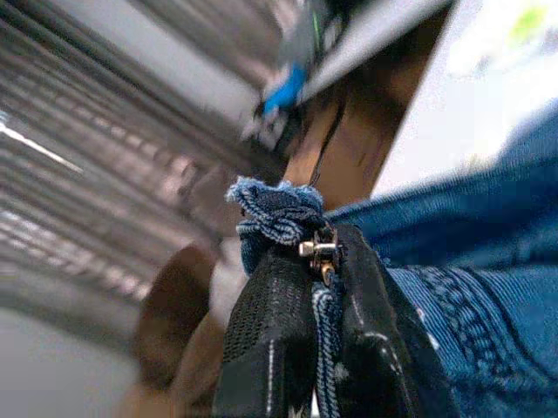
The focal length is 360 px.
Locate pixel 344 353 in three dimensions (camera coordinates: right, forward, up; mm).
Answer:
(11, 60, -24)

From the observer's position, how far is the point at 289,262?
0.244 feet

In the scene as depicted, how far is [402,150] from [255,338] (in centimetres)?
66.3

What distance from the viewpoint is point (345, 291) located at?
0.217 ft

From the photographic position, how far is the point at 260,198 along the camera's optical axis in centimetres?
8.8

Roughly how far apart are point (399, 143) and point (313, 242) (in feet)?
2.160

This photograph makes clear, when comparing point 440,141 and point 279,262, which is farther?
point 440,141

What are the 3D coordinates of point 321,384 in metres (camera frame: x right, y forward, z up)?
(0.007, 0.064, -0.032)

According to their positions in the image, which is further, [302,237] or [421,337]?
[302,237]

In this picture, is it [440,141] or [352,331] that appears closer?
[352,331]

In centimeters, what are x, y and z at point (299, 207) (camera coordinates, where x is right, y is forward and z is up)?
(0.4, 8.7, 0.0)

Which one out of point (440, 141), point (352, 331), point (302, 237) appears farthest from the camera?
point (440, 141)

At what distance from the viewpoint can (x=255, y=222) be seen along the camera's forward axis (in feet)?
0.278

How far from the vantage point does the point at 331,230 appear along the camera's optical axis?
8.3 cm

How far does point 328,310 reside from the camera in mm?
70

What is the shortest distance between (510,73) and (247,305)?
1.992 ft

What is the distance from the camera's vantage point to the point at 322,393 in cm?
6.5

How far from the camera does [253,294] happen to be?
0.221 feet

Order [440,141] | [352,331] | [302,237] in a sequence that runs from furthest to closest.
[440,141] → [302,237] → [352,331]

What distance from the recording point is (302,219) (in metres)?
0.084

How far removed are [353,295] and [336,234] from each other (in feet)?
0.067

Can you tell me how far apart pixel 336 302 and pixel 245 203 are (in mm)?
33
